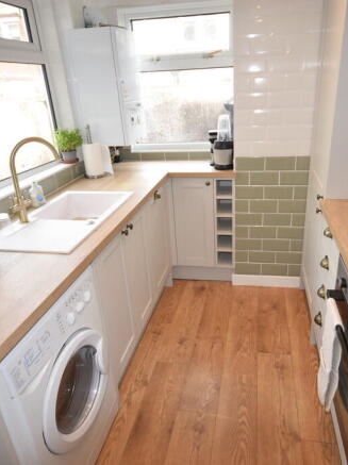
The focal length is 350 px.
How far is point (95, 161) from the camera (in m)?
2.400
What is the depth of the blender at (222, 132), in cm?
244.7
